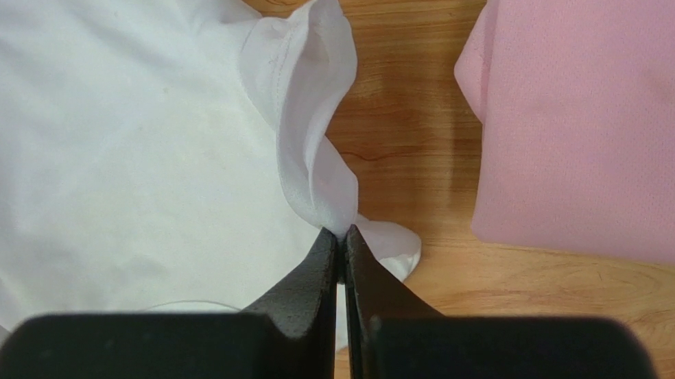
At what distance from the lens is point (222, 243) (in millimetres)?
303

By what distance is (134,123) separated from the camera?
30.9 centimetres

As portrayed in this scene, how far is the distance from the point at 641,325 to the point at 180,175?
0.301 meters

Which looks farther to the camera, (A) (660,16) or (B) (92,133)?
(B) (92,133)

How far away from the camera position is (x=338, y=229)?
5.37 inches

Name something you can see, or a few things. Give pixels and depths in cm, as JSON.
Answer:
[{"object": "folded pink t-shirt", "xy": [634, 97], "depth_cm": 17.0}, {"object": "white t-shirt", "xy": [99, 128], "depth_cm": 31.7}]

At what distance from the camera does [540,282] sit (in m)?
0.262

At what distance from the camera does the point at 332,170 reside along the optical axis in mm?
161

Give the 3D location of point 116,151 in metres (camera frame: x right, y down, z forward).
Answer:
(-0.157, -0.027, 0.314)

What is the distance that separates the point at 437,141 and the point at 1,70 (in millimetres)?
324

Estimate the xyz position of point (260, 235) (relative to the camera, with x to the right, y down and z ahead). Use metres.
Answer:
(-0.051, 0.030, 0.296)

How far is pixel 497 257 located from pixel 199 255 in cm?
19.7

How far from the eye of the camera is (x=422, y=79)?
274 mm

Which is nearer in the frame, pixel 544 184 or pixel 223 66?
pixel 544 184

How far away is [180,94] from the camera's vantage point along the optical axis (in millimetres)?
299

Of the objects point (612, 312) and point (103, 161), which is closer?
point (612, 312)

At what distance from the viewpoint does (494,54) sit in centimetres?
17.8

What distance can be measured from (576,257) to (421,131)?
0.387 ft
